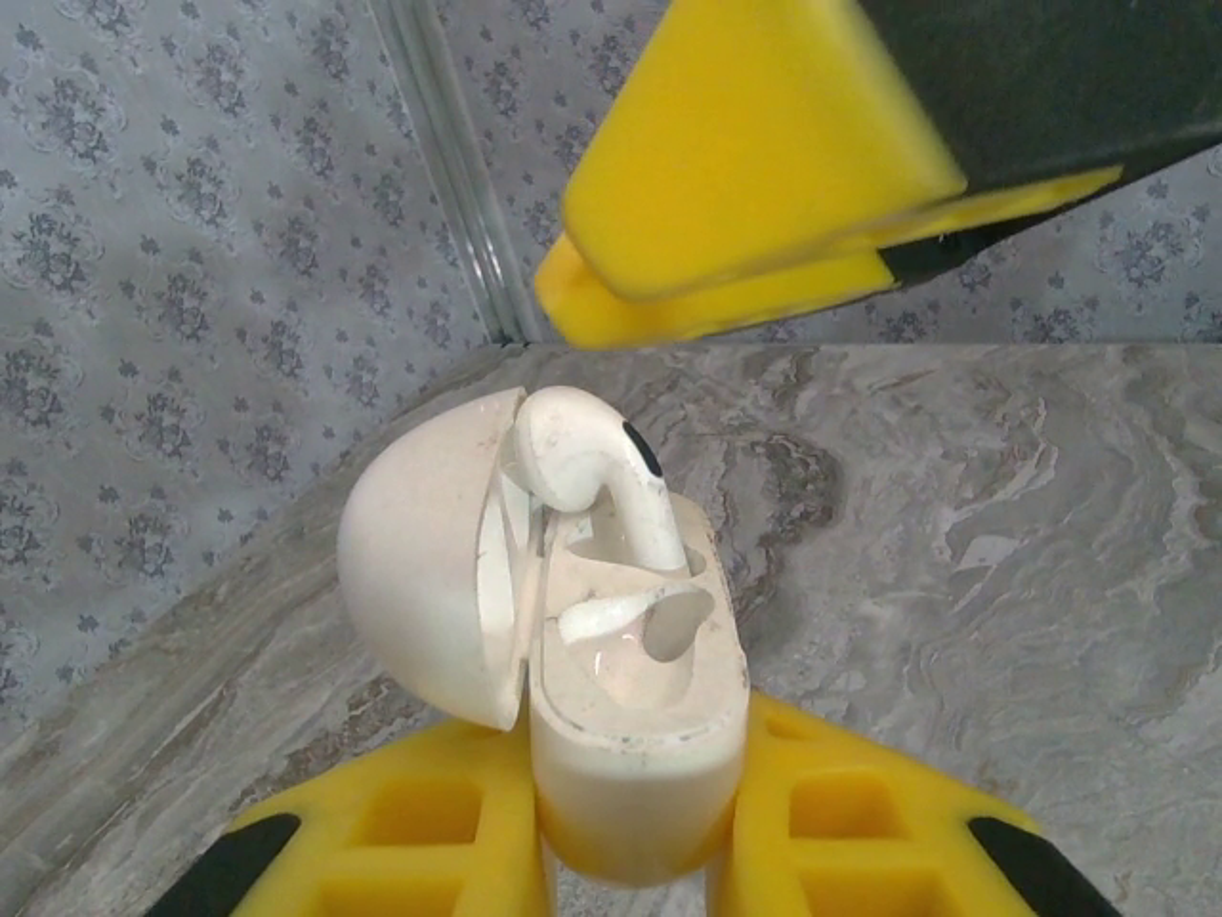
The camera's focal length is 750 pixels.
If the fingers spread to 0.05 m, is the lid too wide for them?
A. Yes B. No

B. No

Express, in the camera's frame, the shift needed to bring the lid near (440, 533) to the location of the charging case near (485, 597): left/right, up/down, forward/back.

0.004 m right, 0.005 m down, 0.002 m back

